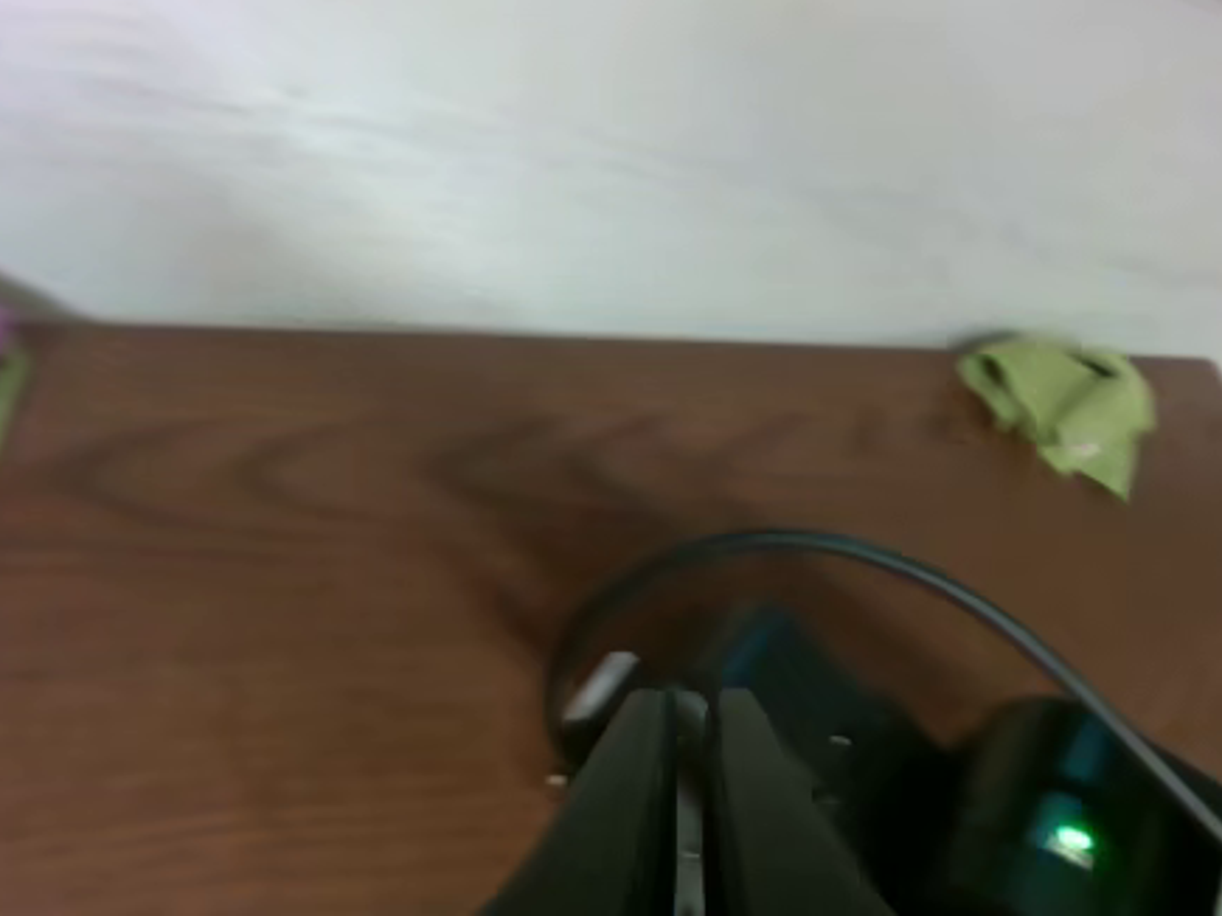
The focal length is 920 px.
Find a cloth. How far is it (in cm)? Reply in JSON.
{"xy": [1066, 394], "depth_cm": 80.3}
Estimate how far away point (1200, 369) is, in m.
1.012
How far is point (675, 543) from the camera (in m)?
0.613
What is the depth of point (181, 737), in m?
0.439
